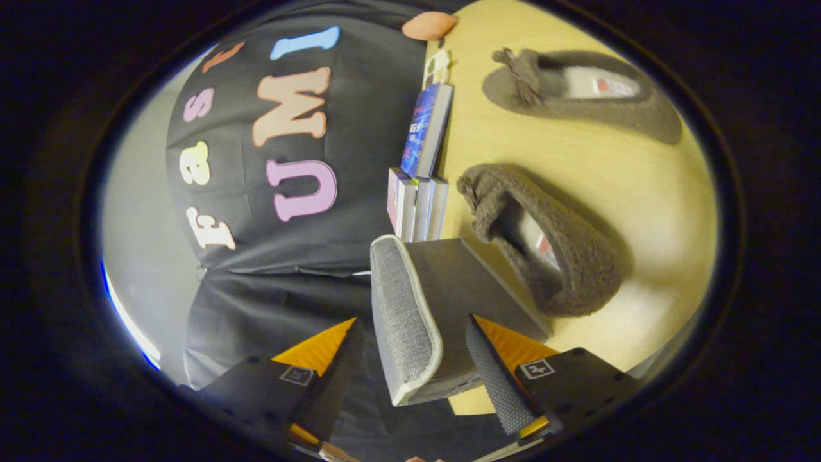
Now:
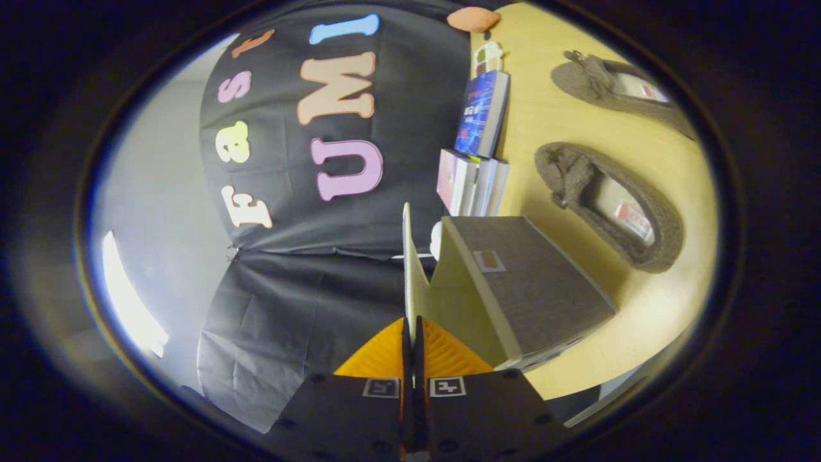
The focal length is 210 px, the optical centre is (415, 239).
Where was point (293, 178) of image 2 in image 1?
[251, 200]
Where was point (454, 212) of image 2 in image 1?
[398, 233]
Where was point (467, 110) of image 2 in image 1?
[412, 127]
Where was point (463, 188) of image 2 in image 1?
[403, 211]
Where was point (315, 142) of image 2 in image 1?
[270, 164]
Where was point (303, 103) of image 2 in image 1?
[258, 124]
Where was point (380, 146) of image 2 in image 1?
[333, 166]
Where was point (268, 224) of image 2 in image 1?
[231, 246]
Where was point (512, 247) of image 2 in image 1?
[434, 277]
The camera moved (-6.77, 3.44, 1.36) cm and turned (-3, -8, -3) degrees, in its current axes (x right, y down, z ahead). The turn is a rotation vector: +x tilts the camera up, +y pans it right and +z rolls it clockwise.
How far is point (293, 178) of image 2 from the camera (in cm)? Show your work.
Same point in image 1: (251, 200)
Lens distortion: too large to triangulate
Depth ≈ 81.3 cm
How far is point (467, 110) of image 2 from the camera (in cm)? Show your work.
Same point in image 1: (412, 127)
Lens distortion: too large to triangulate
Depth ≈ 47.4 cm
